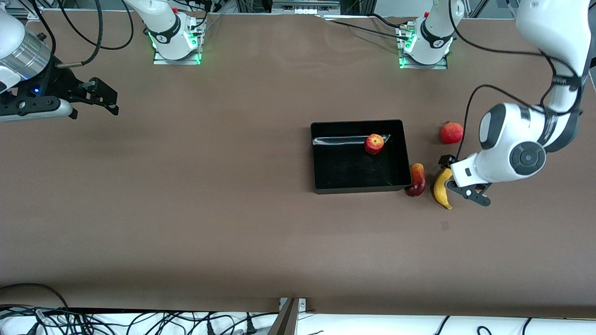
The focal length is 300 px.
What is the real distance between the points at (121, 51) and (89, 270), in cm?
87.9
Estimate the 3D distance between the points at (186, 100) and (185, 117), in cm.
7.3
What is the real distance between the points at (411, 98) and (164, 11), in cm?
97.7
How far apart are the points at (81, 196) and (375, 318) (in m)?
1.084
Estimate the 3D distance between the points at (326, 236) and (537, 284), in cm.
69.6
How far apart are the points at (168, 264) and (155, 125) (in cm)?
52.4
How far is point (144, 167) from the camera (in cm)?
111.6
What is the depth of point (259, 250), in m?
1.020
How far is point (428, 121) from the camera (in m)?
1.170
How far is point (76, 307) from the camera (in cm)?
96.4
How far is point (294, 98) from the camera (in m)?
1.208
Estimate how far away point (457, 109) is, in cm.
118.9
